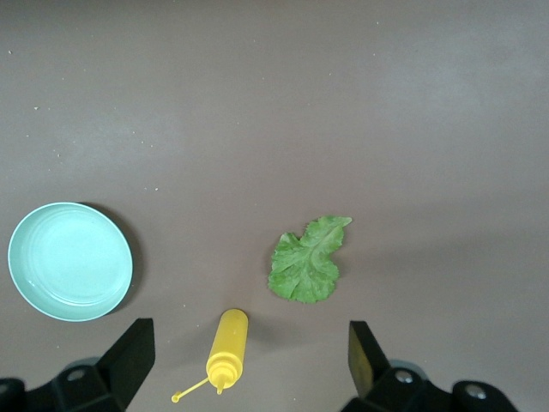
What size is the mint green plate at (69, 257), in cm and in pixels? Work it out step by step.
Physical span ≈ 19.6 cm
Opposite edges: (9, 262), (131, 262)
Span in pixels = 131 - 9 = 122 px
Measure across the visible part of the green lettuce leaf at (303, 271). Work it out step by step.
Physical span ≈ 13.8 cm
Opposite edges: (297, 300), (315, 220)
Span in pixels = sqrt((315 - 297)^2 + (300 - 220)^2) = 82 px
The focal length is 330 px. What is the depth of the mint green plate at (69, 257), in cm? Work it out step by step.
Depth = focal length * physical span / span in pixels = 330 * 19.6 / 122 = 53.0 cm
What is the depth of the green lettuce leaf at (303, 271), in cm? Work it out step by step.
Depth = focal length * physical span / span in pixels = 330 * 13.8 / 82 = 55.5 cm
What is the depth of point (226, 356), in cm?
43.1
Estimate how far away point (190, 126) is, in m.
0.522
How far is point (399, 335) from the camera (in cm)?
57.2
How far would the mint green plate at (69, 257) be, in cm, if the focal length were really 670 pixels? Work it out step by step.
Depth = focal length * physical span / span in pixels = 670 * 19.6 / 122 = 107.6 cm
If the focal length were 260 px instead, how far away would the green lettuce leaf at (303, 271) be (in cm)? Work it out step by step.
Depth = focal length * physical span / span in pixels = 260 * 13.8 / 82 = 43.8 cm
